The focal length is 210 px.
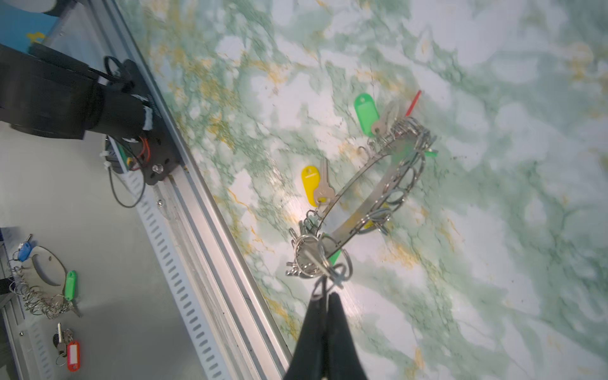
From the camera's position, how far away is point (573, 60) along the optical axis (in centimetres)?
19.3

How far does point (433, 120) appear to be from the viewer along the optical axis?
225 millimetres

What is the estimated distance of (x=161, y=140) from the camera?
32.1cm

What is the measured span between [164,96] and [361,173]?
0.331 m

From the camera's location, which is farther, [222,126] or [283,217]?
[222,126]

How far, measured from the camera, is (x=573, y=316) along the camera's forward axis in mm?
188

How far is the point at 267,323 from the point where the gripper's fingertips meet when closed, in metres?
0.227

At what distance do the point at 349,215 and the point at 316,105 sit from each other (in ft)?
0.432

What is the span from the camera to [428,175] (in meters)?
0.224

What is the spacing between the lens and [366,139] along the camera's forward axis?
244 mm

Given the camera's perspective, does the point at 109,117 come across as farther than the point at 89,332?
No

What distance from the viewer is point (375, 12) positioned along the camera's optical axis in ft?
0.805

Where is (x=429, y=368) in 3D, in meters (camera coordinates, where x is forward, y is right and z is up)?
(0.219, 0.110, -0.178)

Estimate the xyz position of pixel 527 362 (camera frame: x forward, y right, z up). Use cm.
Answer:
(19.6, 18.9, -15.5)

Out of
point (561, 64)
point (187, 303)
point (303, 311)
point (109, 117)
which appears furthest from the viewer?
point (187, 303)

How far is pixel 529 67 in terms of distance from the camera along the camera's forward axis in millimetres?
202

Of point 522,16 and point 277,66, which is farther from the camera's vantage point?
point 277,66

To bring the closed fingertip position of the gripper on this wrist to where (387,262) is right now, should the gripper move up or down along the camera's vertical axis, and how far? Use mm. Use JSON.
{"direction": "down", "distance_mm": 29}

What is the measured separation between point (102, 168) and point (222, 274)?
29.6 centimetres

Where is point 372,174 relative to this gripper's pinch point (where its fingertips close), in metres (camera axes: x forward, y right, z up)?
(0.147, 0.059, 0.061)

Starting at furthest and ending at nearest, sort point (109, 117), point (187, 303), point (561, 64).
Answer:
point (187, 303), point (109, 117), point (561, 64)

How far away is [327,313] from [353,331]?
20.0cm

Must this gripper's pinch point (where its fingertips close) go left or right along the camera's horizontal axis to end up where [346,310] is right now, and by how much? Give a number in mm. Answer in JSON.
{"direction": "right", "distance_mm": 30}

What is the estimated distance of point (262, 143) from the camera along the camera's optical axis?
11.15 inches

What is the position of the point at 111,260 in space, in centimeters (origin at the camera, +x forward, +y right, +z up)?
(36.0, -35.7, -12.1)

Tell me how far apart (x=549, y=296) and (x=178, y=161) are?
457mm

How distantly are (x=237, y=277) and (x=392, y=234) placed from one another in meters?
0.211
